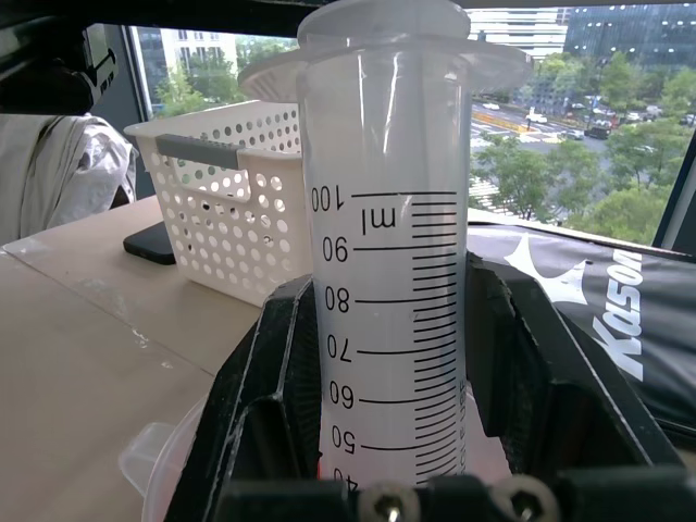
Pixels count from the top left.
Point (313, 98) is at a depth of 8.4 cm.
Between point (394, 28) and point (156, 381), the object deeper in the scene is point (156, 381).
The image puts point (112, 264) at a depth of 40.9 cm.
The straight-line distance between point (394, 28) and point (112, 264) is 40.6 cm.
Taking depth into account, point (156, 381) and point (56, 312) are 13.7 cm apart.
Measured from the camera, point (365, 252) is 8.1 cm away.
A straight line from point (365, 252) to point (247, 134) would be 34.8 cm long.
